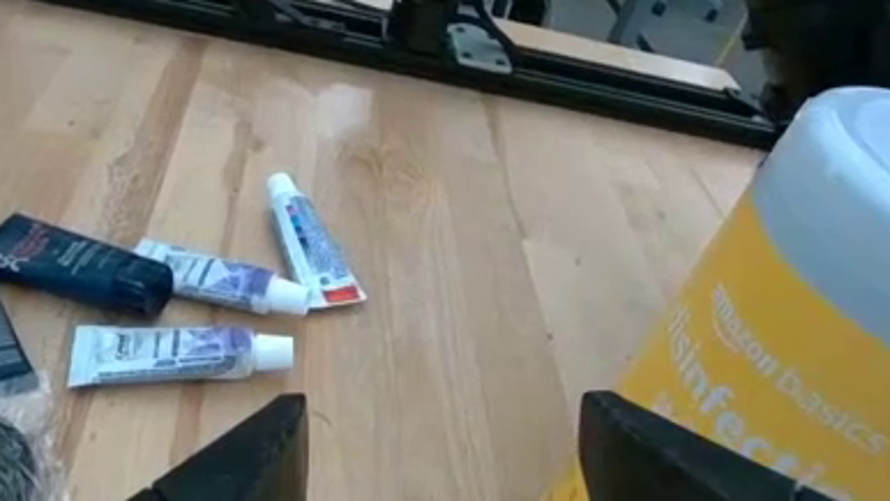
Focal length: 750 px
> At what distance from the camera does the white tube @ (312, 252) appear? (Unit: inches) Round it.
17 inches
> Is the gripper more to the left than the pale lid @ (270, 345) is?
nope
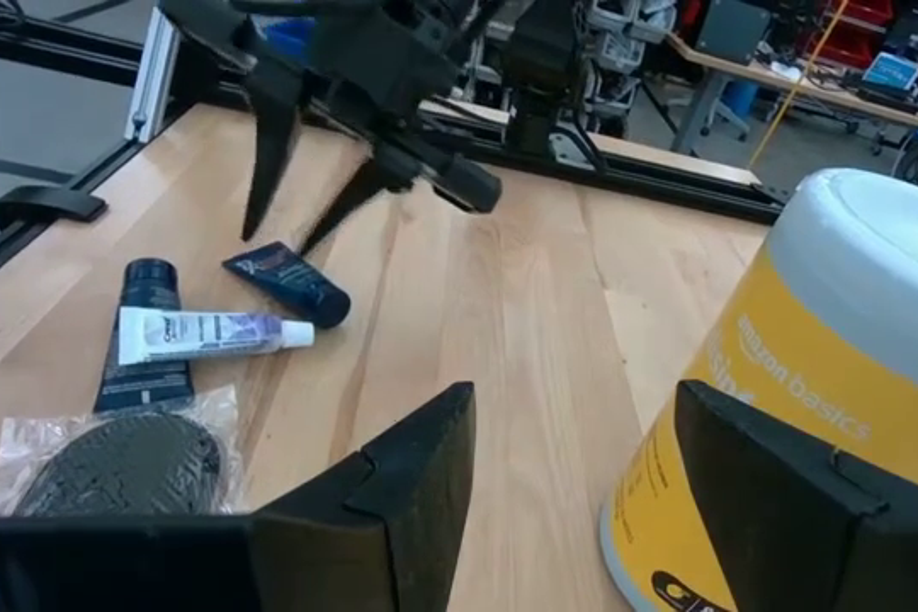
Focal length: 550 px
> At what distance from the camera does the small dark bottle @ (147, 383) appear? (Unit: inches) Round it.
12 inches
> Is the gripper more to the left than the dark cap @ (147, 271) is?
nope
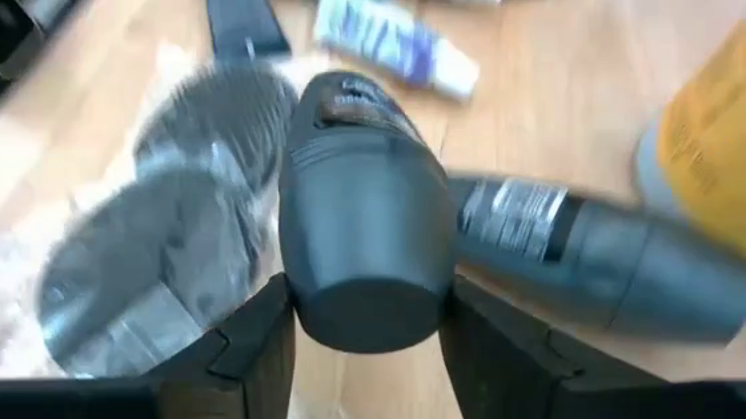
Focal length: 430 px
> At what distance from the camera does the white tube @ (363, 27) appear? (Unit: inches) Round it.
10 inches
